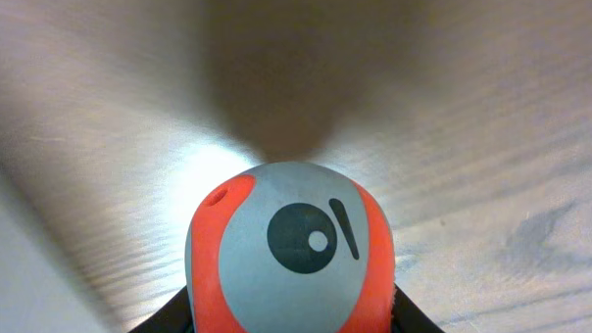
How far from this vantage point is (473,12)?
0.12 metres

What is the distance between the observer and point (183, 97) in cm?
13.0

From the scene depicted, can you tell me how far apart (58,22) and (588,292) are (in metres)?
0.28

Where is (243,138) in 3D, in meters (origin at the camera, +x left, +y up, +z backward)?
(0.023, 0.012, -0.137)

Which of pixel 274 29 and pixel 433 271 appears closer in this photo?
pixel 274 29

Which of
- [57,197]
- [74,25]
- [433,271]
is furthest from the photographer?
[433,271]

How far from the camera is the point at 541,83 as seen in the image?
0.13 metres

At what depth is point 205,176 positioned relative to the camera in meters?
0.14

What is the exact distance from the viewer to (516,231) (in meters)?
0.16

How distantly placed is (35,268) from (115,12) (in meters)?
0.13

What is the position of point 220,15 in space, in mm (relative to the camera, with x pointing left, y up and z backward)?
(29, 58, -120)

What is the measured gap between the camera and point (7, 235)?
14.3 cm

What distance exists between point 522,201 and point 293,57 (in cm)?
12.8

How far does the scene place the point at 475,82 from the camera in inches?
5.24

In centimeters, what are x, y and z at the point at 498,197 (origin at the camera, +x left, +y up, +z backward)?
(-9.6, -1.5, -15.2)

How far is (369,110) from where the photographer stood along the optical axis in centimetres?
13.5

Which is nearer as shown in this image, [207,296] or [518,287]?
[207,296]

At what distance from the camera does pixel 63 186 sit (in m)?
0.14

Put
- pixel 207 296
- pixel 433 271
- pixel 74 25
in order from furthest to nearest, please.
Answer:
pixel 433 271 → pixel 74 25 → pixel 207 296

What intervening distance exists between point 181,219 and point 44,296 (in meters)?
0.08

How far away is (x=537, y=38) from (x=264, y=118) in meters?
0.12

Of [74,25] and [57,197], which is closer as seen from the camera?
[74,25]

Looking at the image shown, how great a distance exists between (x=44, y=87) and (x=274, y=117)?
0.310 feet
